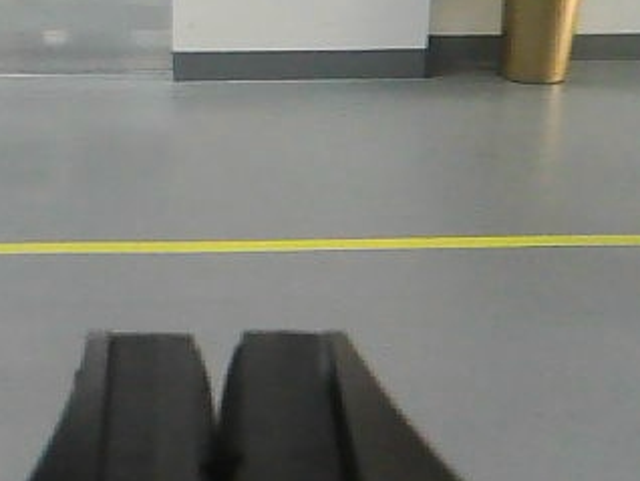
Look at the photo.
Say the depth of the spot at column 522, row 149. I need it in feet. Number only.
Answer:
9.7
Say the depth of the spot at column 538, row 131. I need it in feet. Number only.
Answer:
10.2
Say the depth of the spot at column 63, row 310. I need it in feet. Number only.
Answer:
6.6
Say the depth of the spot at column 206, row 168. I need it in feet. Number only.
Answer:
9.0
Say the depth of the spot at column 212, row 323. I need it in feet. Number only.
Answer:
6.5
